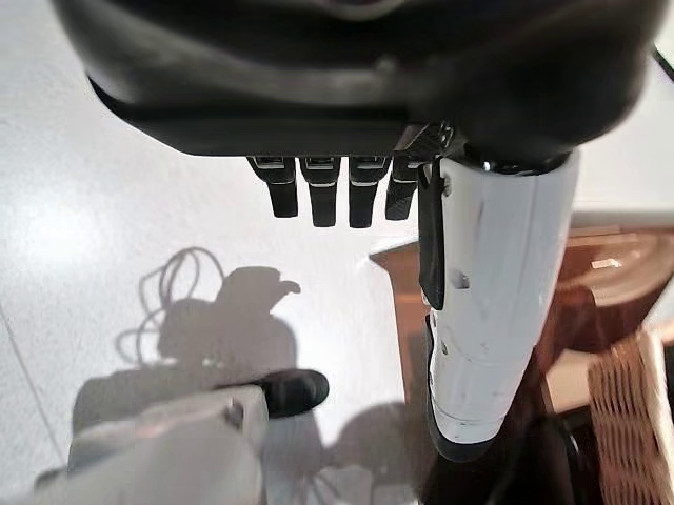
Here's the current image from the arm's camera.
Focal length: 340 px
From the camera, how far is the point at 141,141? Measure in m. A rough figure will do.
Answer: 0.51 meters.
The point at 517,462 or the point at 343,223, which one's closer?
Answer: The point at 517,462.
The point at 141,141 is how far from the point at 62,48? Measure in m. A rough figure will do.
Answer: 0.19 meters.
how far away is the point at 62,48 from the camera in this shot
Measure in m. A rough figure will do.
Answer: 0.51 meters.
